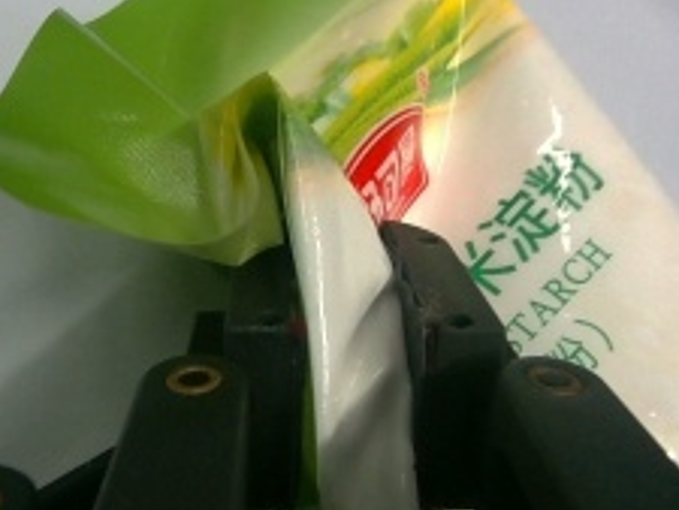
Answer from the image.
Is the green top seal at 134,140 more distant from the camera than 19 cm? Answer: no
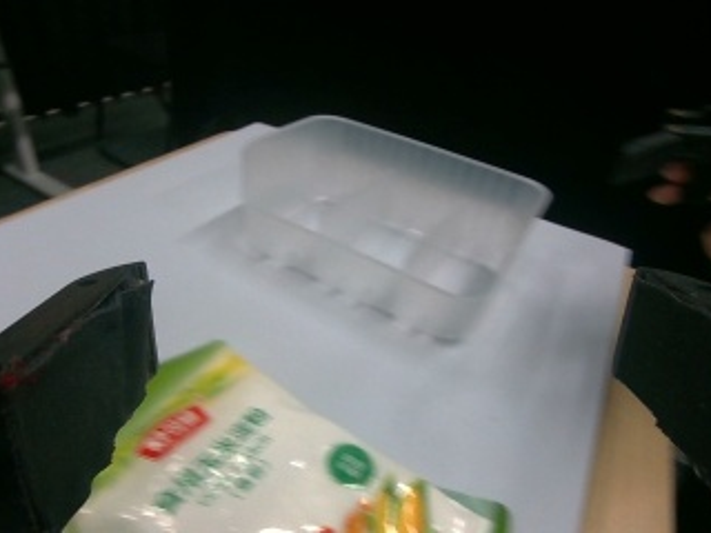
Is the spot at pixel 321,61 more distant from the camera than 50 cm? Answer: yes
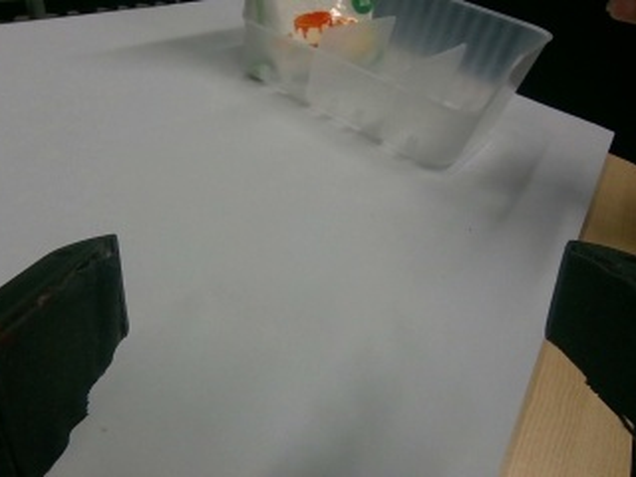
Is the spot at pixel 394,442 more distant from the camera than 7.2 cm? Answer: yes
